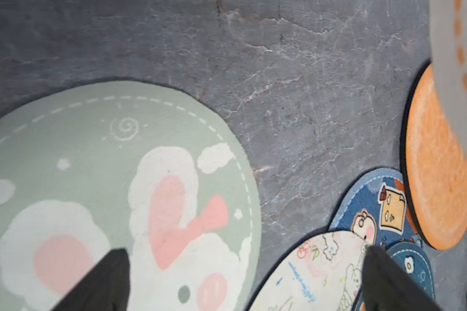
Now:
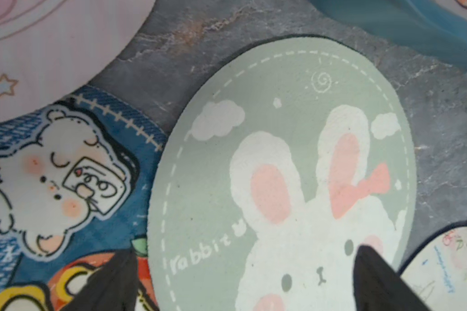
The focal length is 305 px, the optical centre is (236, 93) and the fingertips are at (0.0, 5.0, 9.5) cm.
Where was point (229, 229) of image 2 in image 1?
out of view
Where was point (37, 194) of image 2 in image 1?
out of view
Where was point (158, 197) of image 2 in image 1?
out of view
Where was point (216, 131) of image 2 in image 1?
out of view
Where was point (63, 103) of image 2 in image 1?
out of view
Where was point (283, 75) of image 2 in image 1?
[69, 131]
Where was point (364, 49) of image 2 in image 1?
[180, 83]
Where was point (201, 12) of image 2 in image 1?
out of view
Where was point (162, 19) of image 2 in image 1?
out of view
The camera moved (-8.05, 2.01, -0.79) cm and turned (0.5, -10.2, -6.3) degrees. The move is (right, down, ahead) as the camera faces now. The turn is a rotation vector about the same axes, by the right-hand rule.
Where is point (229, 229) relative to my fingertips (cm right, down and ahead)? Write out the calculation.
Match in image 1: out of view, so can't triangulate
Estimated depth ≈ 15.7 cm
Right of the camera ≈ -0.4 cm
Down from the camera ≈ 6.6 cm
Offset = (right, down, depth) − fingertips = (-0.4, 6.6, 15.7) − (0.0, 5.0, 9.5) = (-0.4, 1.6, 6.2) cm
Is that point where the fingertips would close? no
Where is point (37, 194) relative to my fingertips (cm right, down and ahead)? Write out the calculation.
Match in image 1: out of view, so can't triangulate
Estimated depth ≈ 12.3 cm
Right of the camera ≈ -8.0 cm
Down from the camera ≈ 3.8 cm
Offset = (right, down, depth) − fingertips = (-8.0, 3.8, 12.3) − (0.0, 5.0, 9.5) = (-8.0, -1.2, 2.8) cm
Is that point where the fingertips would close? no
